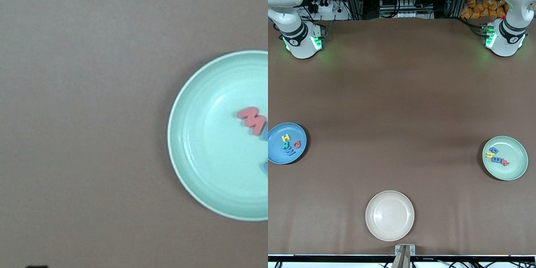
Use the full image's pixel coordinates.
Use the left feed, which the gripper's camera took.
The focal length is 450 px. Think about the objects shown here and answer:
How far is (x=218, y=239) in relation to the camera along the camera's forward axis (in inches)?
21.94

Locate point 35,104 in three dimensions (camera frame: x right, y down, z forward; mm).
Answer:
(-118, -37, 585)

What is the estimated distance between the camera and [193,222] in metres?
0.56

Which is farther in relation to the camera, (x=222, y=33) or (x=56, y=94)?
(x=56, y=94)

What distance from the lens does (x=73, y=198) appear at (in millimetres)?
589

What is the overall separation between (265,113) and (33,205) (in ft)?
1.02

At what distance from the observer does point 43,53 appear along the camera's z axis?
0.58 metres

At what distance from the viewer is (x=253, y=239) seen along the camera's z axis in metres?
0.55

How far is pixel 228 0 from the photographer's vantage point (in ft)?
1.72

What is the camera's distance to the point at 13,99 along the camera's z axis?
1.936 feet

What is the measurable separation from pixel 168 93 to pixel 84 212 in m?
0.18

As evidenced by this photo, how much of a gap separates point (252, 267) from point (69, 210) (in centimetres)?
24.0

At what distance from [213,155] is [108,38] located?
19.1 centimetres

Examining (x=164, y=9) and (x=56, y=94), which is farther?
(x=56, y=94)

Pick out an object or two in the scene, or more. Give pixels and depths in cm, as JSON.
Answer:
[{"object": "green plate", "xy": [209, 129], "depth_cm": 54.1}]

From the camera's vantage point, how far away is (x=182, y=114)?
537mm

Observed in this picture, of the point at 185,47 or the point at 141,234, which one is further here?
the point at 141,234

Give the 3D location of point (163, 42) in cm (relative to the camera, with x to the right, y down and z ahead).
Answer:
(3.7, -11.0, 54.5)
